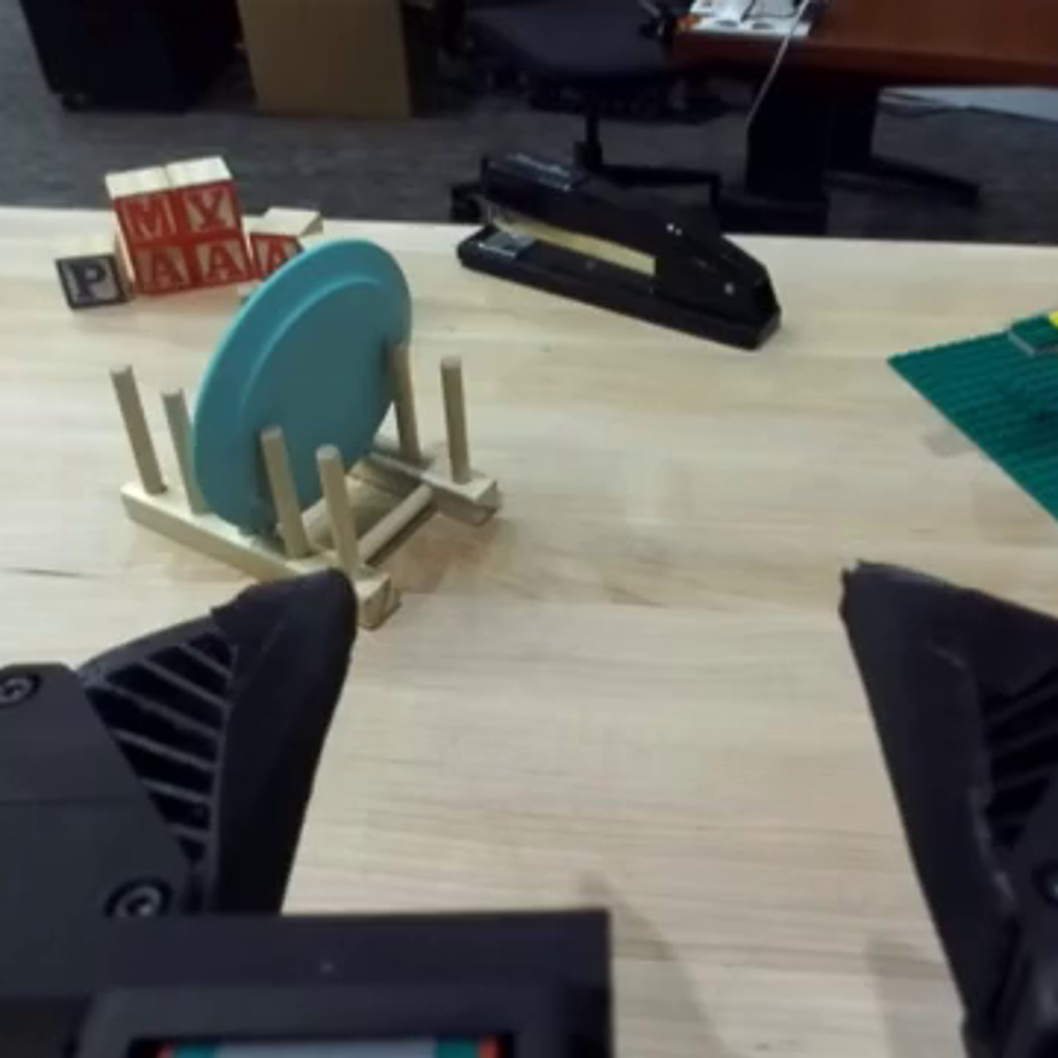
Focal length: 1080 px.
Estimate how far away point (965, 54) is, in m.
1.215
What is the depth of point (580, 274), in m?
0.572
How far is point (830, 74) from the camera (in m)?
1.265
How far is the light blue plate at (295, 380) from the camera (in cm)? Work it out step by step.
True size ≈ 10.8 cm
Edges: (232, 522), (370, 246)
Size in pixels = √((370 − 232)² + (522 − 246)²) = 309 px
Distance = focal length × true size ÷ size in pixels = 1080 × 10.8 ÷ 309 = 37.7 cm
